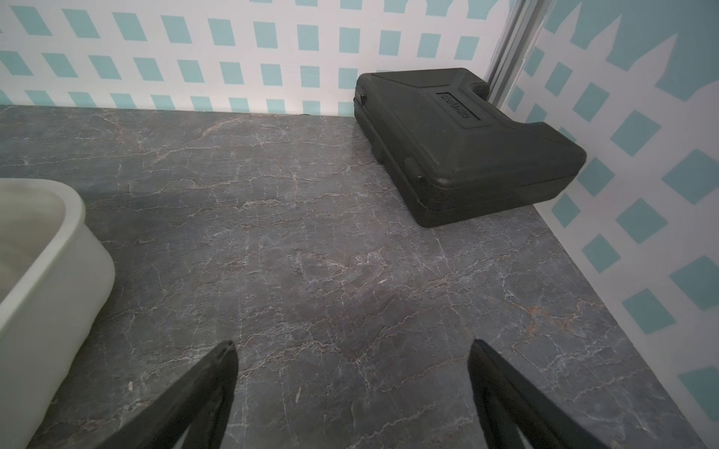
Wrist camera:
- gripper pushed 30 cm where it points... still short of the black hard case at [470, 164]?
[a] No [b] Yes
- [a] No
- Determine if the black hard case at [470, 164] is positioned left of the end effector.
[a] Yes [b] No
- [b] No
